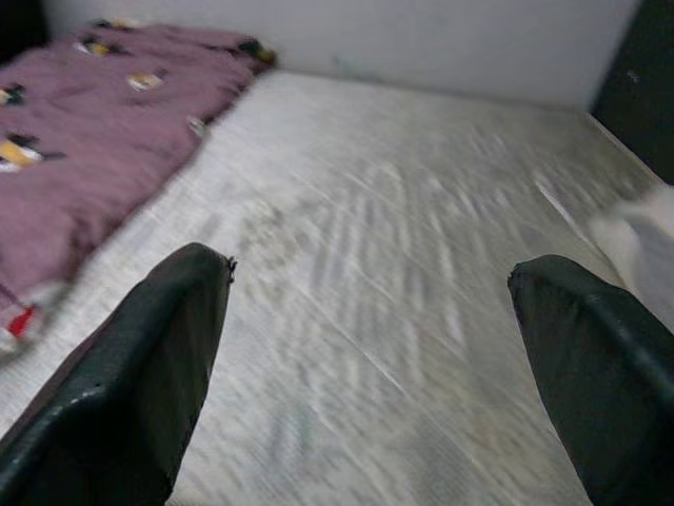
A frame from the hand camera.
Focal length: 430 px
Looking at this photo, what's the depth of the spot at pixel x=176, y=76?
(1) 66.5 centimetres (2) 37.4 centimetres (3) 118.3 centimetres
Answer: (3) 118.3 centimetres
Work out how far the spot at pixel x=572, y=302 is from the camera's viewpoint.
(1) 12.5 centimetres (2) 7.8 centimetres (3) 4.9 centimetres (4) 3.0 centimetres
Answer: (2) 7.8 centimetres
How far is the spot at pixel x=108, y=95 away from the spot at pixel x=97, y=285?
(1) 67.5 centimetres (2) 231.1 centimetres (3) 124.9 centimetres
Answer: (1) 67.5 centimetres
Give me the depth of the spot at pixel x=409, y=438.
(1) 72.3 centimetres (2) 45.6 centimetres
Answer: (2) 45.6 centimetres
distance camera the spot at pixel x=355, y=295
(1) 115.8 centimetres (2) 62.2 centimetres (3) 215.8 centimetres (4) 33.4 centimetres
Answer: (2) 62.2 centimetres
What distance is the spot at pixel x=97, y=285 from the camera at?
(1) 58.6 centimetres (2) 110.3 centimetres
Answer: (1) 58.6 centimetres
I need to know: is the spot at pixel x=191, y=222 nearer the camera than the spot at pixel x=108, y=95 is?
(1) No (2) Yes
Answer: (2) Yes
